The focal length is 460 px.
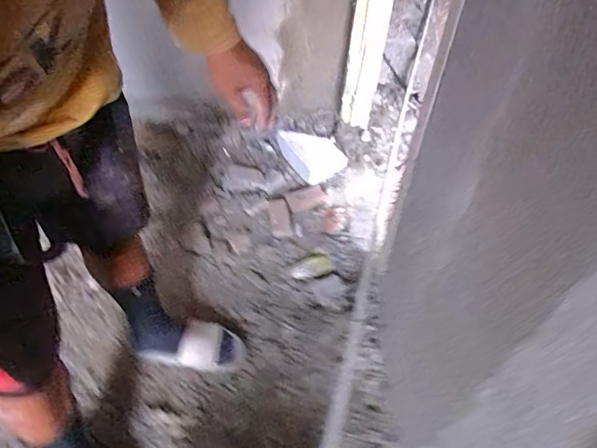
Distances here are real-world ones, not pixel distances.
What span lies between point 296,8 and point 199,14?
40.11 inches

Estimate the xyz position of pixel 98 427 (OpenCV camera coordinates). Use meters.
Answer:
(-0.400, 0.408, 0.935)

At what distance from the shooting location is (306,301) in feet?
3.831

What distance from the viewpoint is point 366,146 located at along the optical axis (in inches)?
64.26

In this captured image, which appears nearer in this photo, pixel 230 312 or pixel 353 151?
pixel 230 312

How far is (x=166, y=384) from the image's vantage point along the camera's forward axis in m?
0.999

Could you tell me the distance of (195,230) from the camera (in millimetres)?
1321

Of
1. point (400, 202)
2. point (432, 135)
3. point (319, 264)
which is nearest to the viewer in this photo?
point (432, 135)

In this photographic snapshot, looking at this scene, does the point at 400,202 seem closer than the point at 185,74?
Yes

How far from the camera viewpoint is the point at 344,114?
164.4 centimetres

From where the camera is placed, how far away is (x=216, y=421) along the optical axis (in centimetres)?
95.3

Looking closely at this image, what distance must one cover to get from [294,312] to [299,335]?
0.232 feet

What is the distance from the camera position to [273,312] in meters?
1.143

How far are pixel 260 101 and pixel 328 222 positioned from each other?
32.55 inches

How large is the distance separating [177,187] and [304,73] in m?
0.590

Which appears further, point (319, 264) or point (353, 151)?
point (353, 151)

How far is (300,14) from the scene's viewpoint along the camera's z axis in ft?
4.886

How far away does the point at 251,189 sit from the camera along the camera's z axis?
1.449 m

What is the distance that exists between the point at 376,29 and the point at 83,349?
122.3 centimetres

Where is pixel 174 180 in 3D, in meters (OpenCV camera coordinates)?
(-0.397, -0.140, 1.478)

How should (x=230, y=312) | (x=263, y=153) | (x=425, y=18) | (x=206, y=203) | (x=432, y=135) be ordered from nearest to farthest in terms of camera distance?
(x=432, y=135)
(x=230, y=312)
(x=206, y=203)
(x=263, y=153)
(x=425, y=18)

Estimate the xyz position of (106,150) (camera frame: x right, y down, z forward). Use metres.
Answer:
(-0.266, -0.101, 0.646)

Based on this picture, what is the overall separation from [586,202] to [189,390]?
2.848 ft
